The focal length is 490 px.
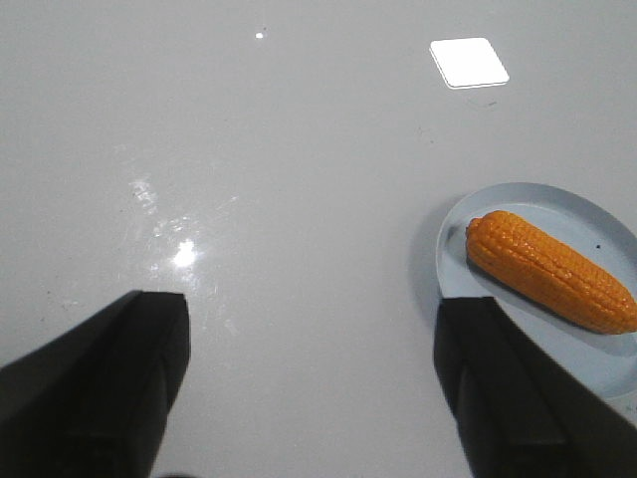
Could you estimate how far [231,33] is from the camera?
541mm

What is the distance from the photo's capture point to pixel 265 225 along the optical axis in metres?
0.407

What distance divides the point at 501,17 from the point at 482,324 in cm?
59.7

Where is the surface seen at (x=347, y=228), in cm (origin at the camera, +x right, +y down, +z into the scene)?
(2.4, 1.0, 41.2)

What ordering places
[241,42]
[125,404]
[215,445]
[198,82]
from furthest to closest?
[241,42]
[198,82]
[215,445]
[125,404]

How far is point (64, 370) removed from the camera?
77 mm

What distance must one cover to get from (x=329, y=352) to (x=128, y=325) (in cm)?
27.1

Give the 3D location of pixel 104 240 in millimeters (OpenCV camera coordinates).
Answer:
(-170, 19, 388)

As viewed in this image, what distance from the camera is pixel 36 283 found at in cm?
36.4

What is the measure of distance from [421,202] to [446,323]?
0.340m

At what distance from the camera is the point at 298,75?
0.512 metres

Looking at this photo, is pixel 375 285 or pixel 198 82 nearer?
pixel 375 285

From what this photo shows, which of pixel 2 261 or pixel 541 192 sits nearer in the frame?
pixel 2 261

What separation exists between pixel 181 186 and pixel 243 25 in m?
0.230

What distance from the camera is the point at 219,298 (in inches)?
14.52

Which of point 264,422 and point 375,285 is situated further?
point 375,285

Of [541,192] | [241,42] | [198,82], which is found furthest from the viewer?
[241,42]

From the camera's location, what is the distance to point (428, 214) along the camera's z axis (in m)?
0.426

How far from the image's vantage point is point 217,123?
466mm

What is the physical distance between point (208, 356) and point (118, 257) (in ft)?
0.355

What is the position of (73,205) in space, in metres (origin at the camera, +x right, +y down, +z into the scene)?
(-0.202, -0.009, 0.403)

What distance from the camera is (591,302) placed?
35.5 cm

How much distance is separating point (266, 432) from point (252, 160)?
23.0 cm
